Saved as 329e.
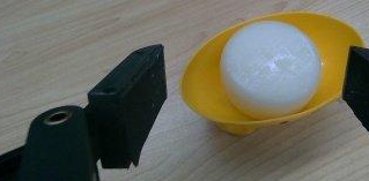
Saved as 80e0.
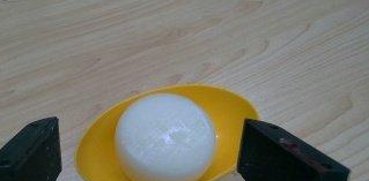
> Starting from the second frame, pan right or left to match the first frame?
left
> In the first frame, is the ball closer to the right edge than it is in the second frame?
yes
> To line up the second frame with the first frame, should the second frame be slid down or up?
up
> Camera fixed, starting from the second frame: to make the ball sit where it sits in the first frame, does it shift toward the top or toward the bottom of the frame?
toward the top
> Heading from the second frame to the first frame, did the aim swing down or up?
down
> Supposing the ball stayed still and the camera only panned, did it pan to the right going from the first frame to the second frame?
yes
